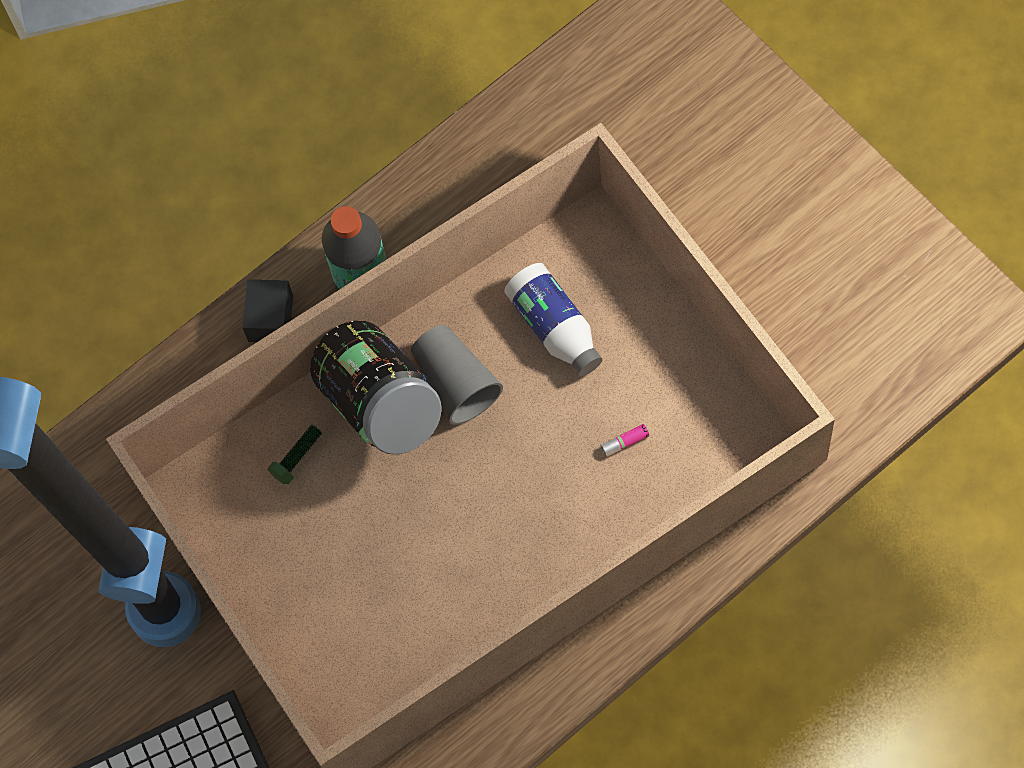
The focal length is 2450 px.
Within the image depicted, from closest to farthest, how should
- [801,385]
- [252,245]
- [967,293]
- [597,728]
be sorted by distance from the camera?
1. [801,385]
2. [967,293]
3. [597,728]
4. [252,245]

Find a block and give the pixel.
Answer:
(266, 307)

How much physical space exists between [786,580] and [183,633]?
3.894 ft

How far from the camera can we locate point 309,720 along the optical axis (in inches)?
95.89

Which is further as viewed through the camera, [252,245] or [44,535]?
[252,245]

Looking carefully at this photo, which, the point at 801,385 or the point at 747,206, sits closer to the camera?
the point at 801,385

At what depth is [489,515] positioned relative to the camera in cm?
250.2

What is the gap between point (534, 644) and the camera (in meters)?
2.41

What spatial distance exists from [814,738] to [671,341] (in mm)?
958

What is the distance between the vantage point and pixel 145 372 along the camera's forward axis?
258.4 cm

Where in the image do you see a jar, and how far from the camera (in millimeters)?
(375, 387), 2419 millimeters

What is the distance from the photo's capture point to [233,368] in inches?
96.46

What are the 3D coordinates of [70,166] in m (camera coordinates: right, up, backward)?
(-0.668, 0.329, -3.702)

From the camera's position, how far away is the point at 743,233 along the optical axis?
2.60 m

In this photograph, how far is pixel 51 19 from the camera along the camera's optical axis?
3.78 m

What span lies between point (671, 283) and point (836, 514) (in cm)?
94.4

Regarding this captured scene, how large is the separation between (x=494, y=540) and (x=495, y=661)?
0.16 meters

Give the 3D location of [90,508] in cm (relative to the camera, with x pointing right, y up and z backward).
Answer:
(-36.9, -10.9, -214.2)

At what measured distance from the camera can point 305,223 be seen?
143.49 inches
